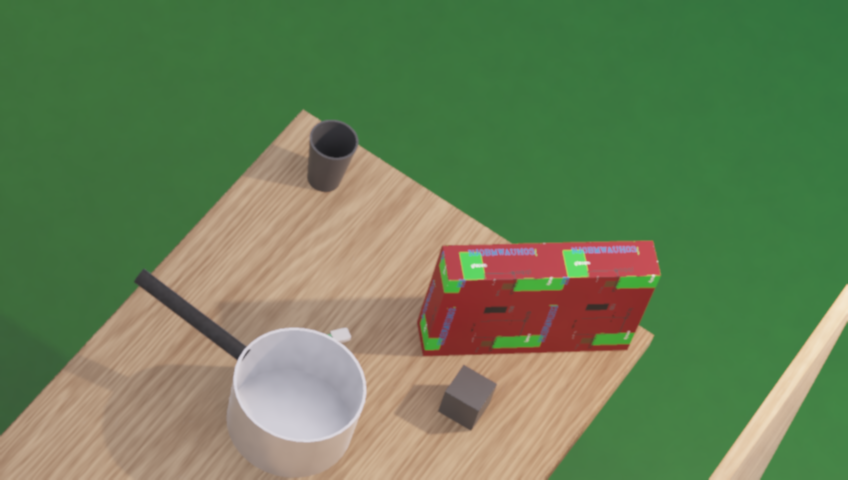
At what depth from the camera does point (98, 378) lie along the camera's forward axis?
370.8 centimetres

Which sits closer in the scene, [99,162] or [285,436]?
[285,436]

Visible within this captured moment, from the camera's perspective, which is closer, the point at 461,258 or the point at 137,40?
the point at 461,258

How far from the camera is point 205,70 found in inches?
188.92

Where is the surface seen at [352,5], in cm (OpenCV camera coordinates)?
(-12.3, -40.4, 493.7)

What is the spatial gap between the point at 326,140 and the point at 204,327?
15.49 inches

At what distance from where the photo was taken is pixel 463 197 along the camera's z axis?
15.569 ft

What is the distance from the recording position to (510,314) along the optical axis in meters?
3.761

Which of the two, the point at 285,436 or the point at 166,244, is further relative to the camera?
the point at 166,244

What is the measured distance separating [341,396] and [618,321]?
0.385m

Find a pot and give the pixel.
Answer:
(282, 391)

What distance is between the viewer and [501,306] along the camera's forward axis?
12.274 ft

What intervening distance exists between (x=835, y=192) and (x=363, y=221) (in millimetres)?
1249

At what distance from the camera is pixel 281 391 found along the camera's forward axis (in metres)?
3.742

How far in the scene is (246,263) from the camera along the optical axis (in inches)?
151.64

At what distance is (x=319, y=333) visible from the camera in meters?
3.695

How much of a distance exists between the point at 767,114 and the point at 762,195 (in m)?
0.177

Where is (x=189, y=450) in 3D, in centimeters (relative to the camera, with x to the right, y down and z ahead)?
(-30.0, 27.0, 367.1)

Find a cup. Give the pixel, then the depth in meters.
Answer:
[330,154], 3.948 meters
